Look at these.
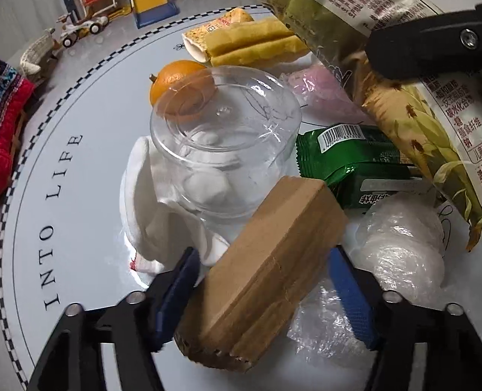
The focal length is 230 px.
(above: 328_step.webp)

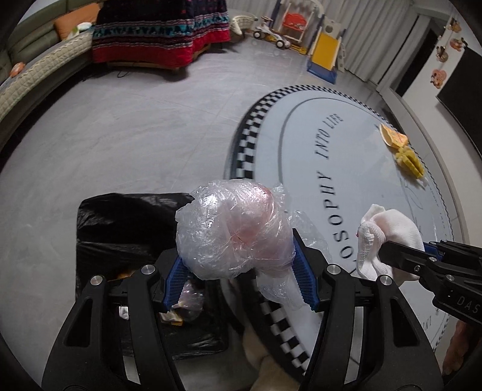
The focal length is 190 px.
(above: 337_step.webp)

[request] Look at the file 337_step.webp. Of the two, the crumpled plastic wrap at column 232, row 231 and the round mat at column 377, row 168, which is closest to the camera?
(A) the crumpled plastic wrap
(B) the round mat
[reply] A
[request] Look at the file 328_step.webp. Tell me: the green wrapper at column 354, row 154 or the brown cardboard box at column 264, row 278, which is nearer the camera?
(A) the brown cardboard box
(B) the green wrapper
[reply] A
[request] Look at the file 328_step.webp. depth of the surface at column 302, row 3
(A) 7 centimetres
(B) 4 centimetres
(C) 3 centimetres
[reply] A
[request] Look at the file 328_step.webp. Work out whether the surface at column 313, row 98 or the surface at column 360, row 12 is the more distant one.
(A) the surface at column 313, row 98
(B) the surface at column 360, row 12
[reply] A
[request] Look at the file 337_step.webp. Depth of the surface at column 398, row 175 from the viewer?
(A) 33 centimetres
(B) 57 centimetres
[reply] A
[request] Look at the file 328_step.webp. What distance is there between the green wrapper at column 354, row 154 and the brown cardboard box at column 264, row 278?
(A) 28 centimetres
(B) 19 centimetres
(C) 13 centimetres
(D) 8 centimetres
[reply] D
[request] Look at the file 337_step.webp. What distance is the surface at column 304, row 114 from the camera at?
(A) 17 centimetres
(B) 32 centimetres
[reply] B
